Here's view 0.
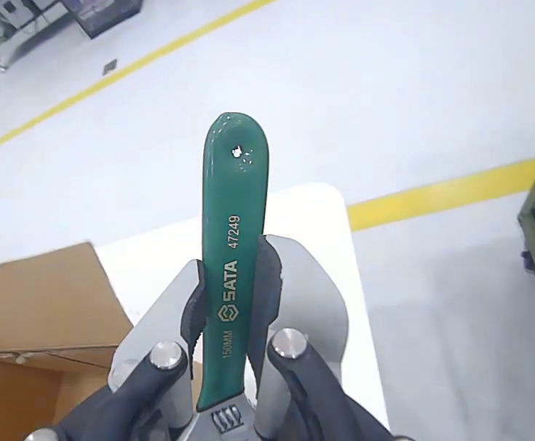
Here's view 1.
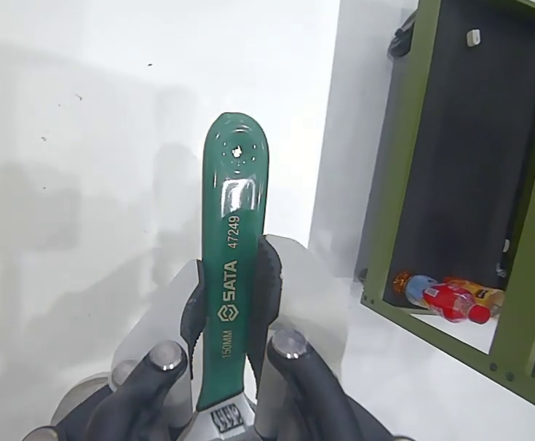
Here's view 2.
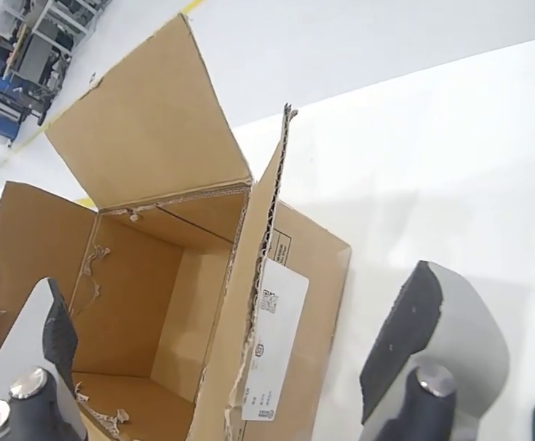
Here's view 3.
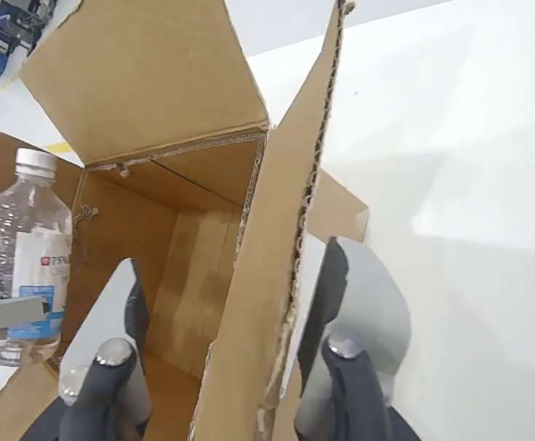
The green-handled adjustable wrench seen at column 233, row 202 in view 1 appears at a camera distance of 11.7 centimeters.
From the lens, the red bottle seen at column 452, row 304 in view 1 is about 63.2 centimeters away.
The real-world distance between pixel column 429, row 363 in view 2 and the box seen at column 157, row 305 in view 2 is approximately 47.1 centimeters.
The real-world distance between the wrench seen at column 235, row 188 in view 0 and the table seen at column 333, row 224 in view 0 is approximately 40.6 centimeters.
